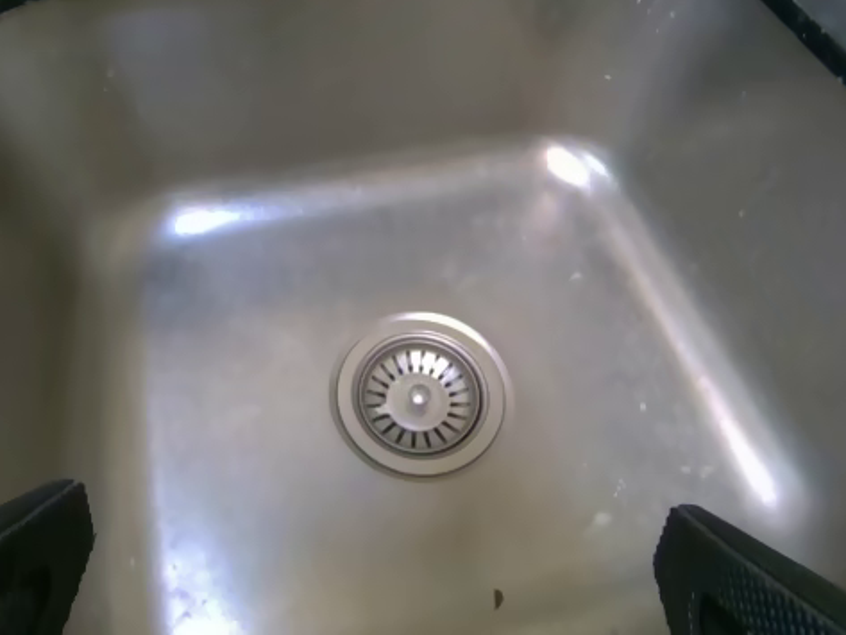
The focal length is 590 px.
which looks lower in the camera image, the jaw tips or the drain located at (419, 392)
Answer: the jaw tips
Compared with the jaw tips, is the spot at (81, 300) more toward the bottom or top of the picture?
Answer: top
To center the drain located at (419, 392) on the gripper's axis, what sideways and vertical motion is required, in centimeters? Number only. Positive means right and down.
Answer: +2.7, +16.2
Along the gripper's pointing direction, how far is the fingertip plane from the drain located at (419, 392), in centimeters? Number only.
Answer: 25.9
